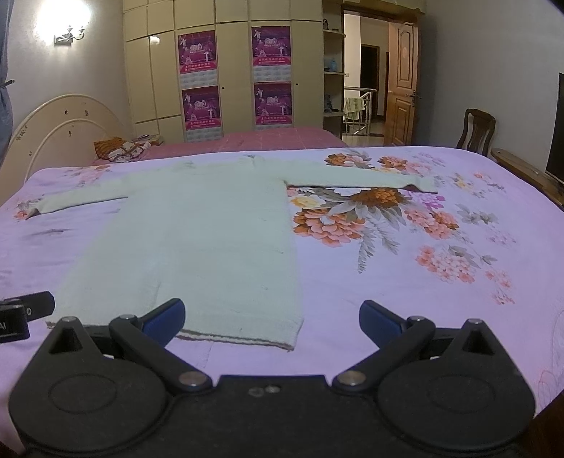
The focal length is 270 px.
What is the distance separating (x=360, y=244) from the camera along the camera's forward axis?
0.393 metres

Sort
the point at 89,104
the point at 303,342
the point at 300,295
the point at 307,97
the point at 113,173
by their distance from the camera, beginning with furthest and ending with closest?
the point at 307,97, the point at 89,104, the point at 113,173, the point at 300,295, the point at 303,342

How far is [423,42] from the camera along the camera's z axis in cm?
225.8

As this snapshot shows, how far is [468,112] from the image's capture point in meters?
1.906

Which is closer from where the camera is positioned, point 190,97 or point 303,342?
point 303,342

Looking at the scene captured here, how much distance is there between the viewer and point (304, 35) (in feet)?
7.240

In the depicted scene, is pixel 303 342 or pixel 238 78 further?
pixel 238 78

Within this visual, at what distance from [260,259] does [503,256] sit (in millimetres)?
395

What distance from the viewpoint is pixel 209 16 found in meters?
1.964

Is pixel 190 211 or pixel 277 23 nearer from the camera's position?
pixel 190 211

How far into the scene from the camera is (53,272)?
338 mm

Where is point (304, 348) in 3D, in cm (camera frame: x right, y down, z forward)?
(2.2, 11.7, 24.6)

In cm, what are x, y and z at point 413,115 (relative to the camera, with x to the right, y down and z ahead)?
(150.1, -131.2, 261.5)

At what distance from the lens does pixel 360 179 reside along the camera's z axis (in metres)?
0.590

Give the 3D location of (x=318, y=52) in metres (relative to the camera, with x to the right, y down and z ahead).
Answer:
(0.387, -1.839, 2.332)

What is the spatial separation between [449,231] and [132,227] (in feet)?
1.871

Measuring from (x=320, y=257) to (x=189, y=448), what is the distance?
343 mm

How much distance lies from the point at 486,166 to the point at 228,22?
257.7 cm

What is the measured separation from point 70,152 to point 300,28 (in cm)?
236.1

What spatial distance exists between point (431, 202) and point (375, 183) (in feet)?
0.444

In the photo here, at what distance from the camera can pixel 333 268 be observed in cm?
35.0

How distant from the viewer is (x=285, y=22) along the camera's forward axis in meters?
2.104

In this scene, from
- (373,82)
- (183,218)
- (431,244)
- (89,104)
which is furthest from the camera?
(373,82)
